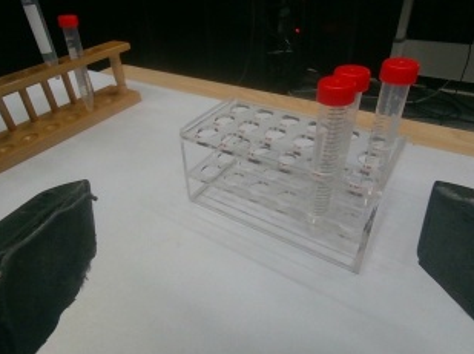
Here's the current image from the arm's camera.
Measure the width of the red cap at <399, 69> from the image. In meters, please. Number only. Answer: 0.021
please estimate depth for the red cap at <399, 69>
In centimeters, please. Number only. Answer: 19.8
